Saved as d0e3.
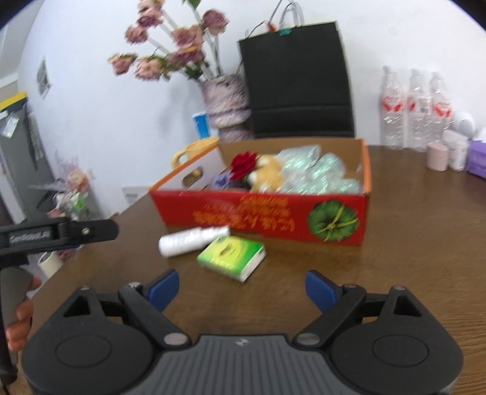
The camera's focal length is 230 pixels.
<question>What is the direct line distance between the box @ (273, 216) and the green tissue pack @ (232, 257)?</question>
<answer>~0.070 m</answer>
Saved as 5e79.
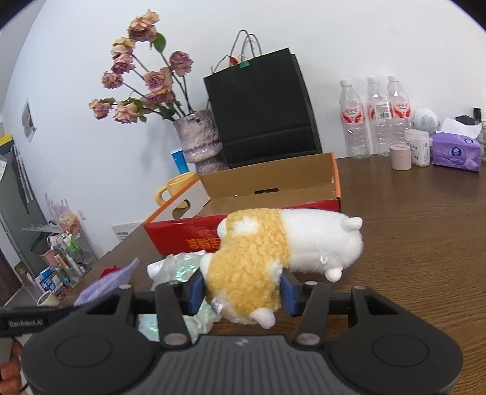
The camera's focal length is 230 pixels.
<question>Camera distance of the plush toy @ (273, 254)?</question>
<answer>~0.137 m</answer>
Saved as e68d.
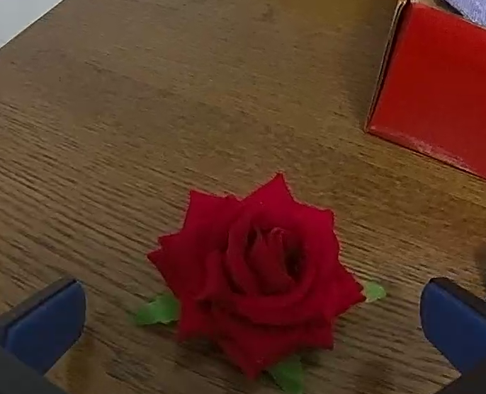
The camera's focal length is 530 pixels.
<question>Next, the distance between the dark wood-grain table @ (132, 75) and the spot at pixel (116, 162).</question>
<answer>~0.057 m</answer>
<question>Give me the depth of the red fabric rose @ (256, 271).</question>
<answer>~0.145 m</answer>
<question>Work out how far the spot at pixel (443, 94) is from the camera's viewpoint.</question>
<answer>~0.202 m</answer>
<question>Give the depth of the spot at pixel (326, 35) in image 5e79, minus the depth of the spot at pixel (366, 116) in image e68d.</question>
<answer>0.194 m</answer>
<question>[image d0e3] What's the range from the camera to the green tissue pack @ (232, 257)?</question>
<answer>~0.252 m</answer>
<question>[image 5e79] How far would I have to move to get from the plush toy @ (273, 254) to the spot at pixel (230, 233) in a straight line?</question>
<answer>~0.035 m</answer>
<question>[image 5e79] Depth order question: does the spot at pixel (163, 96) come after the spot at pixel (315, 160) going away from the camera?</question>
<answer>yep</answer>
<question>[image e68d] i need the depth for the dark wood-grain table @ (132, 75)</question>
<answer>~0.243 m</answer>
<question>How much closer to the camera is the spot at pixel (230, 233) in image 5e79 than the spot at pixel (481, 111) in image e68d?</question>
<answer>0.044 m</answer>
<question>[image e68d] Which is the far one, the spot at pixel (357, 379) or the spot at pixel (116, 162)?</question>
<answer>the spot at pixel (116, 162)</answer>
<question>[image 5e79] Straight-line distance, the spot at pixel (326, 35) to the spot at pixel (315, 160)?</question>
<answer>~0.397 m</answer>
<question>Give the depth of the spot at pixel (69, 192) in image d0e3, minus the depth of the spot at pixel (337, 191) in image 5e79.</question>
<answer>1.073 m</answer>
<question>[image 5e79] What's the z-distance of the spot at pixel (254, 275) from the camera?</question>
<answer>~0.121 m</answer>
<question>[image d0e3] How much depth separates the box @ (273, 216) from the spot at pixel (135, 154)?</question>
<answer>~0.758 m</answer>
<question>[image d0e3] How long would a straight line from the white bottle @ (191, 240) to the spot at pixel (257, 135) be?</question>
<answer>~0.386 m</answer>
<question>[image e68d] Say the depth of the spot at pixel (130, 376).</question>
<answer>~0.153 m</answer>
